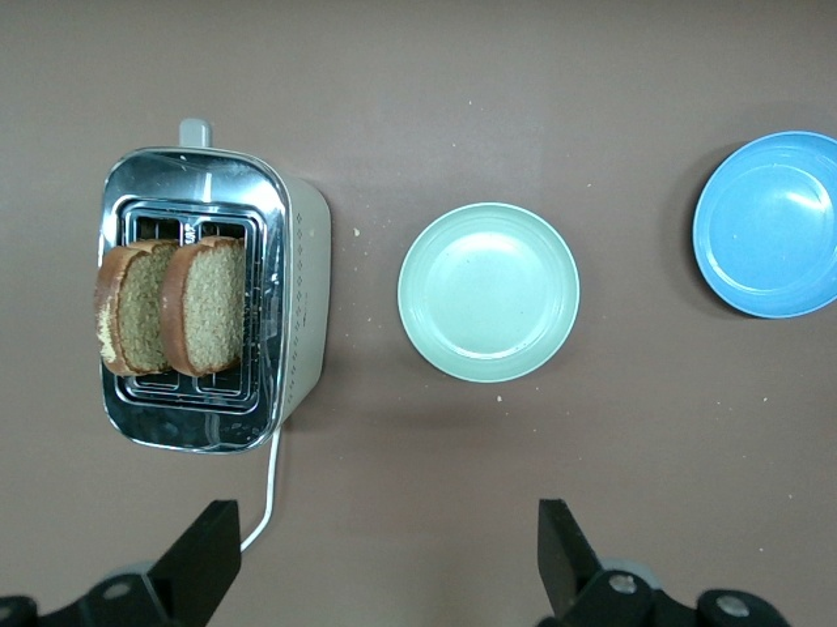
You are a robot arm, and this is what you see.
1. To keep a napkin apart from the bread slice at (132, 271), which side of the photo, left or right, should it be placed on?
Right.
2. To move the blue plate at (765, 229) toward the frame edge it is already nearest, should the wrist yaw left or right?
Left.
